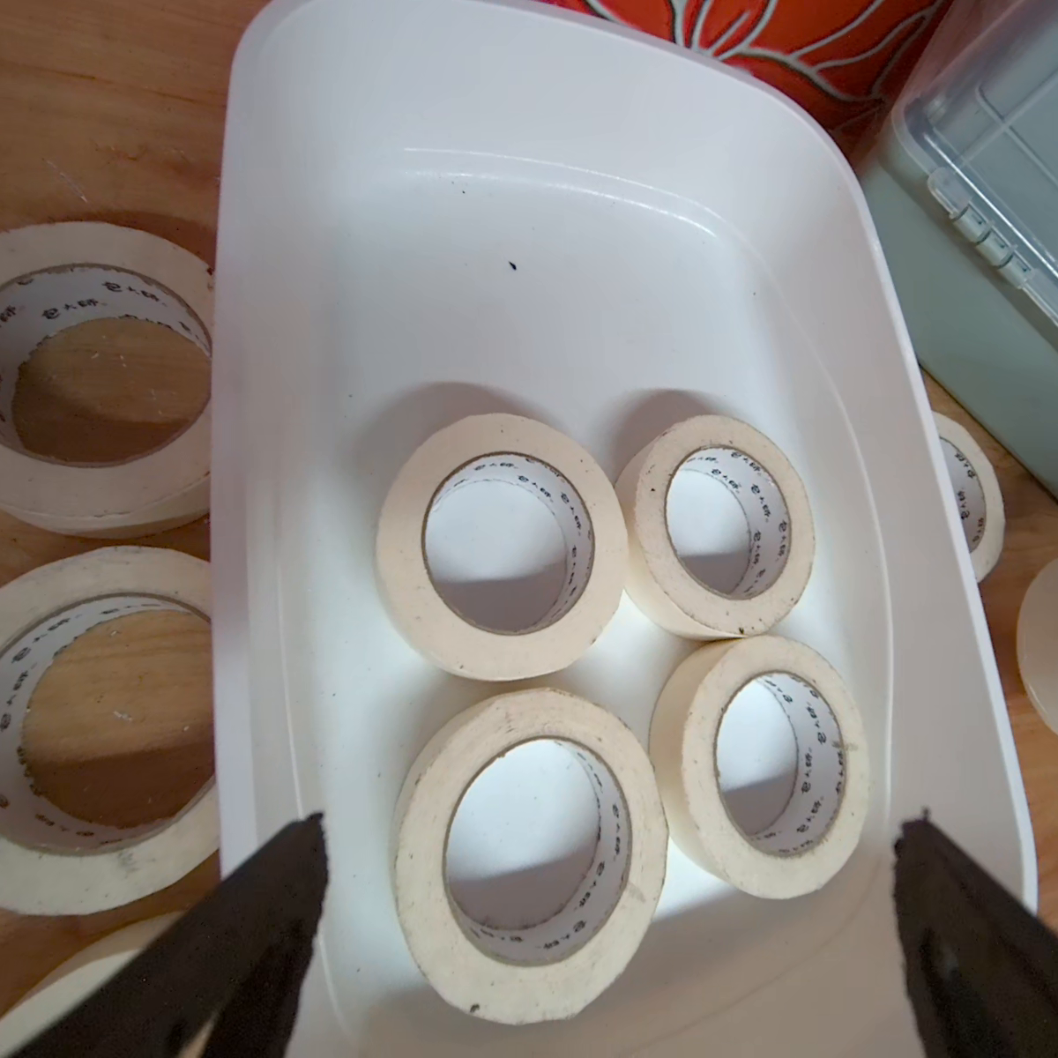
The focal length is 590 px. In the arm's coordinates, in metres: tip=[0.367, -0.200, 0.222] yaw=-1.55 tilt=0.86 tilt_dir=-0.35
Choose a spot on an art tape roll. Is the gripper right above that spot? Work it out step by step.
Art tape roll: at (19, 853)
Going straight down, the gripper lands at: (444, 772)
Gap right in the image ~ -0.130 m
Gap up in the image ~ -0.019 m
Image right, in the arm's axes = (cos(yaw), sin(yaw)) = (cos(-1.55), sin(-1.55)) = (0.021, -1.000)
Image up, in the arm's axes = (-sin(yaw), cos(yaw)) = (1.000, 0.021)
Move = gap right * image right + gap up * image up = -0.130 * (0.021, -1.000) + (-0.019) * (1.000, 0.021) = (-0.022, 0.130) m
Target = tip + move = (0.367, -0.200) + (-0.022, 0.130) = (0.345, -0.070) m
Distance to move = sqrt((-0.022)**2 + 0.130**2) = 0.132 m
Lined up (within 0.02 m)? 0.132 >= 0.02, so no
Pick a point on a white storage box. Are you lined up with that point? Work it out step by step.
White storage box: at (536, 218)
Going straight down, the gripper lands at: (444, 772)
Gap right in the image ~ 0.035 m
Gap up in the image ~ 0.289 m
Image right, in the arm's axes = (cos(yaw), sin(yaw)) = (cos(-1.55), sin(-1.55)) = (0.021, -1.000)
Image up, in the arm's axes = (-sin(yaw), cos(yaw)) = (1.000, 0.021)
Move = gap right * image right + gap up * image up = 0.035 * (0.021, -1.000) + 0.289 * (1.000, 0.021) = (0.290, -0.029) m
Target = tip + move = (0.367, -0.200) + (0.290, -0.029) = (0.657, -0.229) m
Distance to move = sqrt(0.290**2 + (-0.029)**2) = 0.291 m
Lined up (within 0.02 m)? 0.291 >= 0.02, so no
